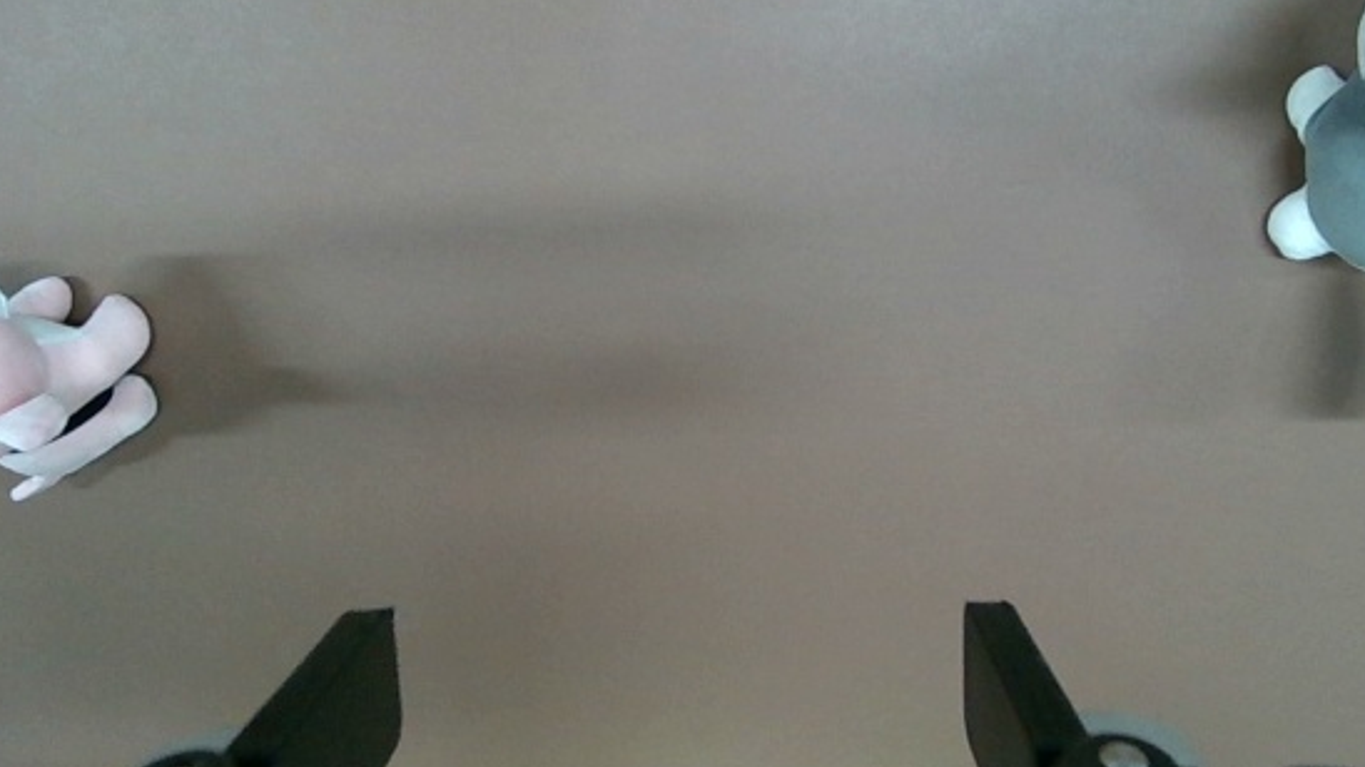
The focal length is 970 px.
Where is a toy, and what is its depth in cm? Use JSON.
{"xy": [23, 372], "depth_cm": 51.2}
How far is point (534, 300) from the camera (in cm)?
61.3
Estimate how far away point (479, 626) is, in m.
0.66
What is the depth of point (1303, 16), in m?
0.55
